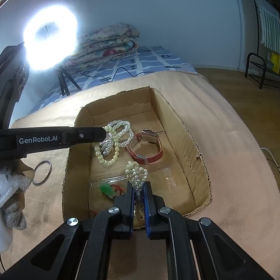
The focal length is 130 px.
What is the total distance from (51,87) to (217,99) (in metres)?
1.162

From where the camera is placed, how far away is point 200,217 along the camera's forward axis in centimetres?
14.9

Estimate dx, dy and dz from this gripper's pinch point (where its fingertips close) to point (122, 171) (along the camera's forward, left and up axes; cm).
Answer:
(8.9, 2.7, -0.6)

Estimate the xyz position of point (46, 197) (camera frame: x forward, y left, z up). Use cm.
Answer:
(20.4, 19.3, -11.5)

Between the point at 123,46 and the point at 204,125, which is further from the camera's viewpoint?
the point at 123,46

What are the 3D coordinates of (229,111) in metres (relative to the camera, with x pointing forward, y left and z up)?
(0.289, -0.239, 0.081)

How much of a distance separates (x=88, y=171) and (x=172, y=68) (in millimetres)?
578

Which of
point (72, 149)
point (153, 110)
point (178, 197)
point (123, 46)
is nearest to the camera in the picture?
point (178, 197)

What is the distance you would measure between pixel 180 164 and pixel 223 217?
0.111 meters

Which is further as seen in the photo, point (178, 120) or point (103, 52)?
point (103, 52)

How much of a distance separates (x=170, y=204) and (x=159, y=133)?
5.46 inches

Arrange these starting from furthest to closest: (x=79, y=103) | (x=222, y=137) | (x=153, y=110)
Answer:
(x=79, y=103)
(x=153, y=110)
(x=222, y=137)

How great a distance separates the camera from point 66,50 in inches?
16.48

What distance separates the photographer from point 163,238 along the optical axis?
0.062 m

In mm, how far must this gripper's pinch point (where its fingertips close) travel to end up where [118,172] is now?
94

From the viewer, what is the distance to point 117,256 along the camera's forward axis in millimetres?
127

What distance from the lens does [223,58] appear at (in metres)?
1.267

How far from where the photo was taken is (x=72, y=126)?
347 millimetres

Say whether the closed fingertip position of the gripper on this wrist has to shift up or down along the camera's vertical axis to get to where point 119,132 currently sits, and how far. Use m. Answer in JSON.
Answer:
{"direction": "up", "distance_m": 0.060}

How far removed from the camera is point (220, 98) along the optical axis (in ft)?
1.111

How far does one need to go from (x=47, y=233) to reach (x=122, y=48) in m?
1.161

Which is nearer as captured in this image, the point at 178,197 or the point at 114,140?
the point at 178,197

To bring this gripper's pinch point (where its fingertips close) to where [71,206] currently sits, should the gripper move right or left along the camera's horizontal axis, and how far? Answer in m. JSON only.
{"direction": "left", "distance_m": 0.084}

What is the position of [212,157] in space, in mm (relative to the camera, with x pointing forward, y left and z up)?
(208, -129, -30)

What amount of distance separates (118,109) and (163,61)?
0.596 m

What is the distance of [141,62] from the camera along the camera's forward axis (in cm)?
71.7

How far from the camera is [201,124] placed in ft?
0.868
